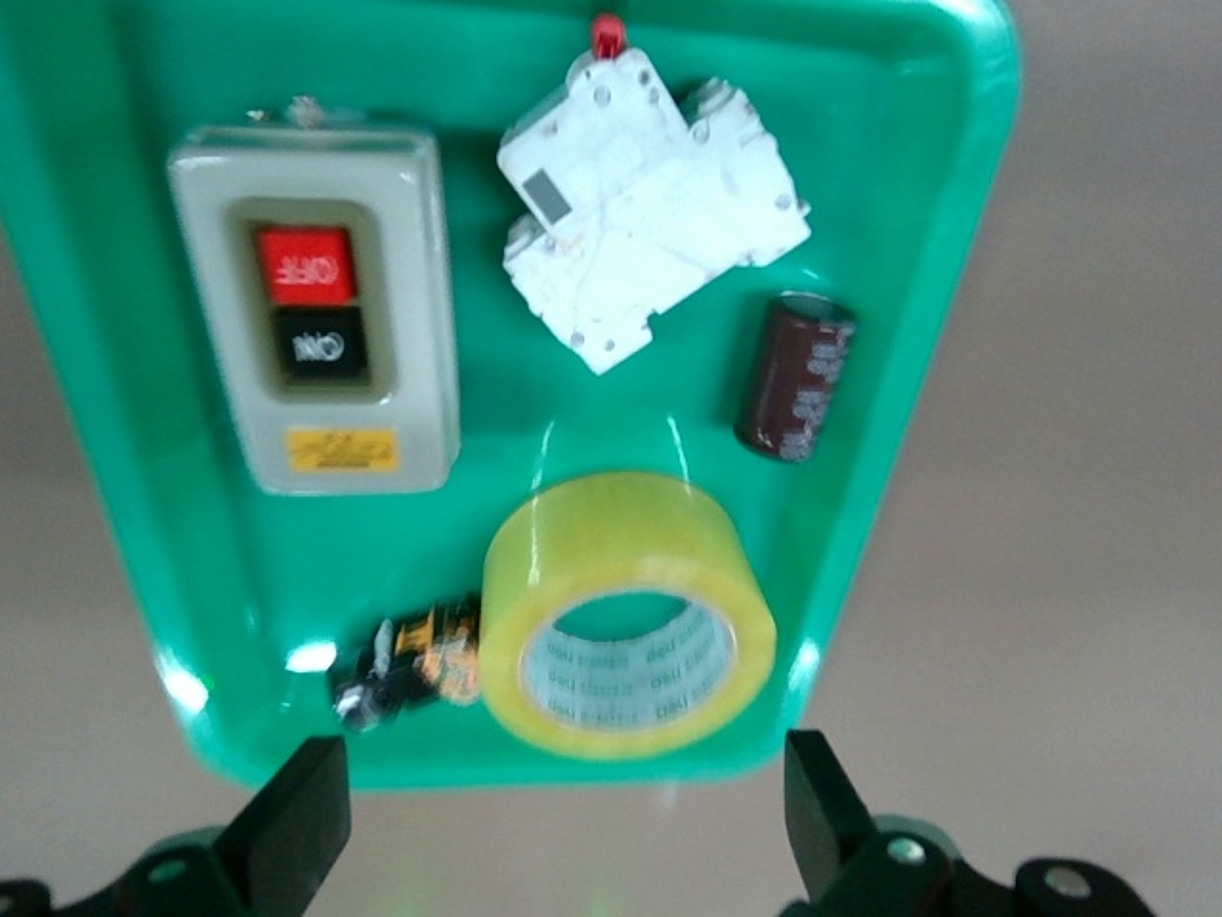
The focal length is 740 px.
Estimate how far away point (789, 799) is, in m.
0.144
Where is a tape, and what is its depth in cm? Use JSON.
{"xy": [625, 629], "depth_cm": 33.4}
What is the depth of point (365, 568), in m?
0.300
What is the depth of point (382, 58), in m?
0.199
